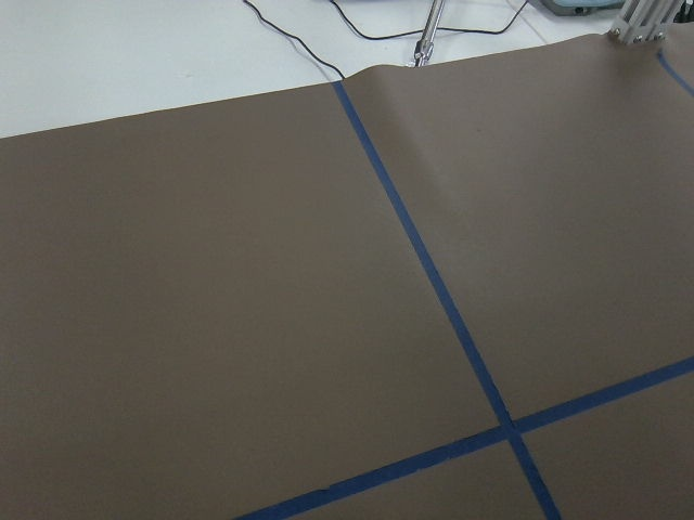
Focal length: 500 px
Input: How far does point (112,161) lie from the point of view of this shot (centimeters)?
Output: It's about 47.3 centimeters away.
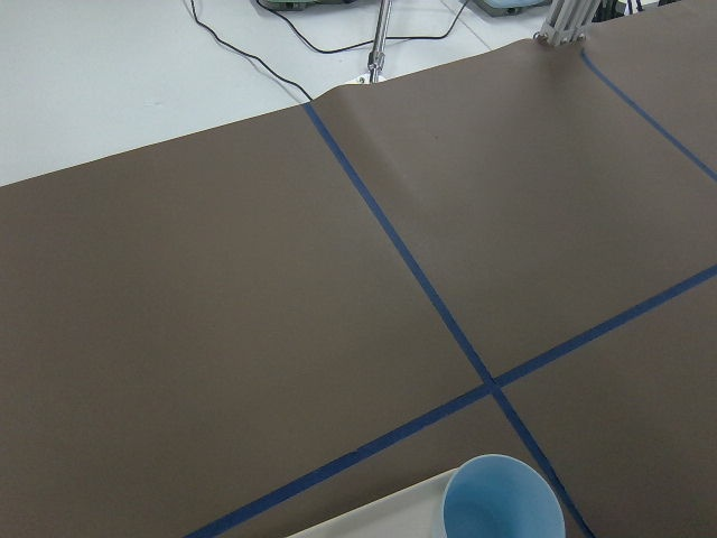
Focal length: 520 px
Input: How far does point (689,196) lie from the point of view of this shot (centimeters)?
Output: It's about 59.9 centimeters away.
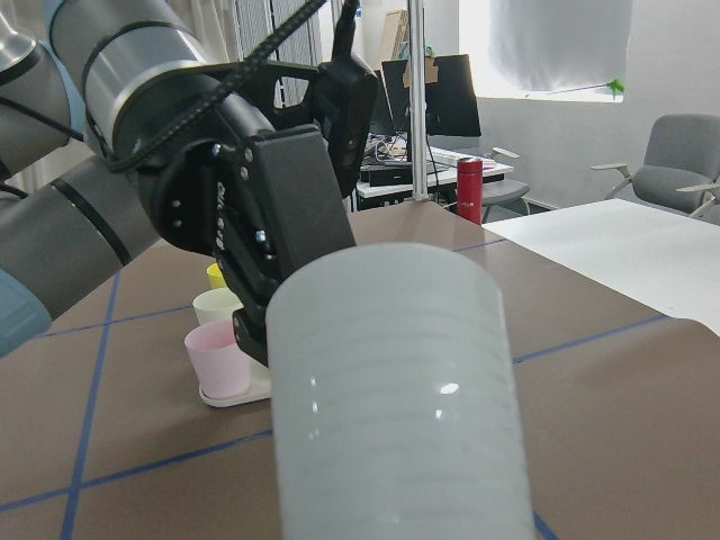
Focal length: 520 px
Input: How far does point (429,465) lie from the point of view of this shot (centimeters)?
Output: It's about 14.0 centimeters away.
